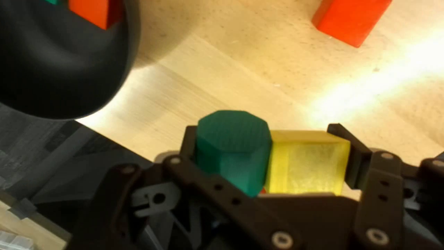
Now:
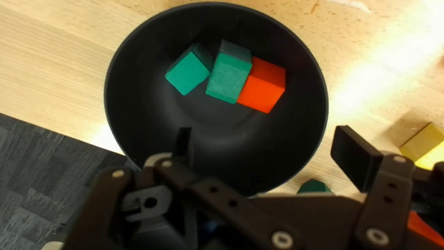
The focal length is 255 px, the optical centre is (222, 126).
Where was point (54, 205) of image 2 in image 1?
[10, 163]
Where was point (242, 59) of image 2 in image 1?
out of view
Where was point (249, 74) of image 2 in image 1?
out of view
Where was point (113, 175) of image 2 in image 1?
on the gripper
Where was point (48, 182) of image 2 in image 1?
[7, 138]
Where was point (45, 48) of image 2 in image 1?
out of view
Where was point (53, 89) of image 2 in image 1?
out of view
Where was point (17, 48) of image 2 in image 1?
out of view
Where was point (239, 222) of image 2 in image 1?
on the gripper
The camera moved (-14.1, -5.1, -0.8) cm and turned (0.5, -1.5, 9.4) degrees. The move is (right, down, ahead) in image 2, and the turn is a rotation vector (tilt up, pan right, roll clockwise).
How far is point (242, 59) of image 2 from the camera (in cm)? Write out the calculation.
In image 1: out of view, so can't triangulate
Depth: about 19.9 cm
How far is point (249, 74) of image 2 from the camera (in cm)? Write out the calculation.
In image 1: out of view, so can't triangulate
Depth: about 20.1 cm
